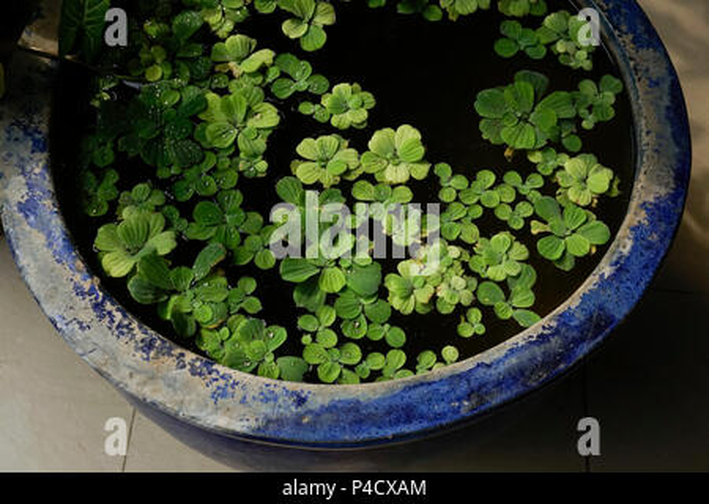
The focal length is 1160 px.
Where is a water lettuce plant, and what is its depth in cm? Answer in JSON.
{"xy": [396, 156], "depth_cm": 109.2}
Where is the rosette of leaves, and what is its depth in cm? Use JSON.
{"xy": [193, 292], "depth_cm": 103.4}
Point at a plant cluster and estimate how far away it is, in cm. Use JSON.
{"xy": [549, 40], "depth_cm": 114.7}
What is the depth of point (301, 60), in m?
1.14
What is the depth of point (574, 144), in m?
1.10
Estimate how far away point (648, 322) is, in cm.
133.5
